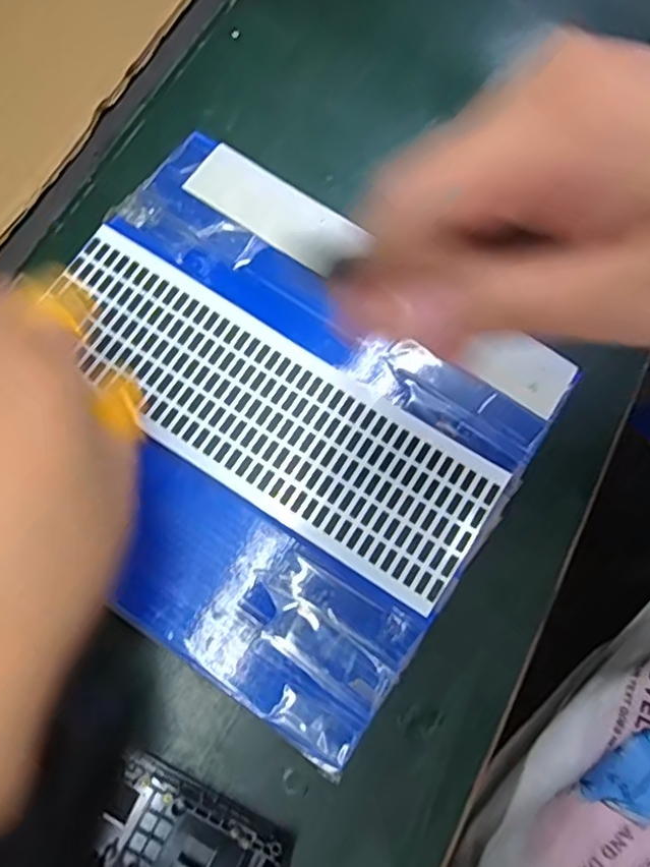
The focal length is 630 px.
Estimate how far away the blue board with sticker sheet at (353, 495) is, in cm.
26.3
